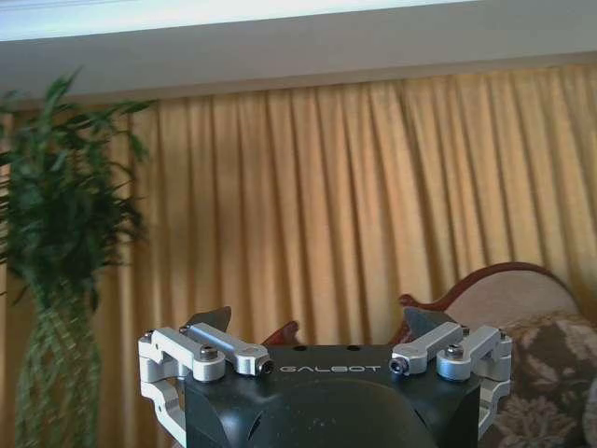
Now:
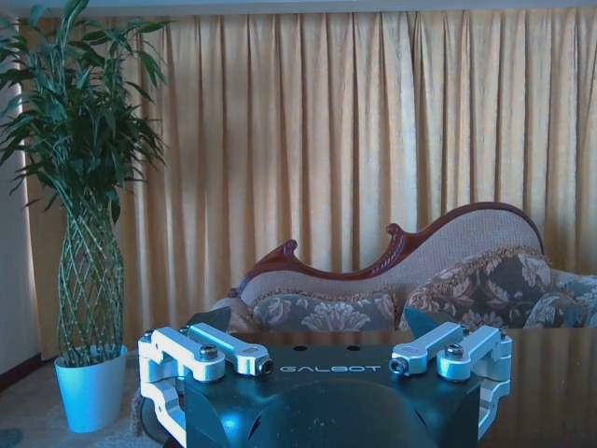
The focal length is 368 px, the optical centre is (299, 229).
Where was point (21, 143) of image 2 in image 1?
out of view
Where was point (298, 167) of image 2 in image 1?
[296, 239]
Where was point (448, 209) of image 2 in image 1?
[463, 275]
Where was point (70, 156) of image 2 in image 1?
[41, 242]
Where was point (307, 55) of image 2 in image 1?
[297, 126]
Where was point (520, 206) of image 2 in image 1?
[541, 265]
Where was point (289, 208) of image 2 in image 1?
[289, 284]
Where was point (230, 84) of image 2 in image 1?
[221, 159]
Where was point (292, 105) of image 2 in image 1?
[285, 176]
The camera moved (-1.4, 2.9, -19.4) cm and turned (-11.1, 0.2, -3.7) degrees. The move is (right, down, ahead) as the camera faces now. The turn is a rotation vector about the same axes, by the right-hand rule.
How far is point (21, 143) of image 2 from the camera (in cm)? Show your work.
Same point in image 1: out of view, so can't triangulate
Estimated depth ≈ 178.1 cm
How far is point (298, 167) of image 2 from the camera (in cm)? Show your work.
Same point in image 1: (296, 239)
Lens distortion: small
With the camera's turn undone = (296, 239) rotated by (11.1, -0.2, 3.7) degrees = (296, 167)
Parallax in x = 296 - 298 = -2 px, too small to triangulate
Estimated depth ≈ 248.6 cm
